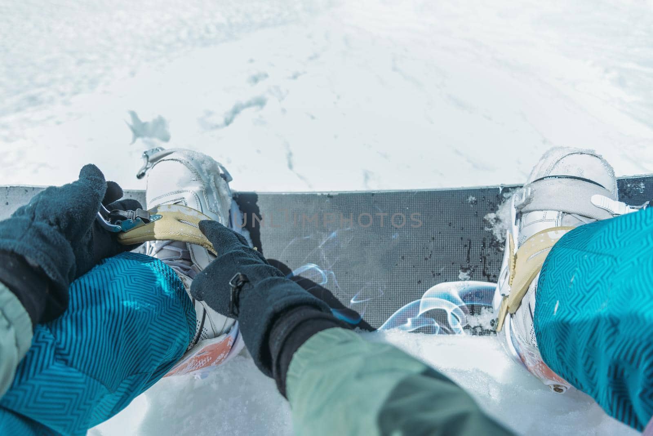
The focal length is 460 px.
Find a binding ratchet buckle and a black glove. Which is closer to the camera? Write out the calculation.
Binding ratchet buckle: pixel (124, 219), depth ≈ 63.5 cm
Black glove: pixel (248, 291), depth ≈ 45.5 cm
Comparison: 45.5 < 63.5
Closer: black glove
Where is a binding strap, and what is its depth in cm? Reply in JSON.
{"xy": [526, 267], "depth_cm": 64.5}
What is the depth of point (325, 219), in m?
0.961
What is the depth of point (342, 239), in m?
0.942
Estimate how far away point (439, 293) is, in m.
0.896
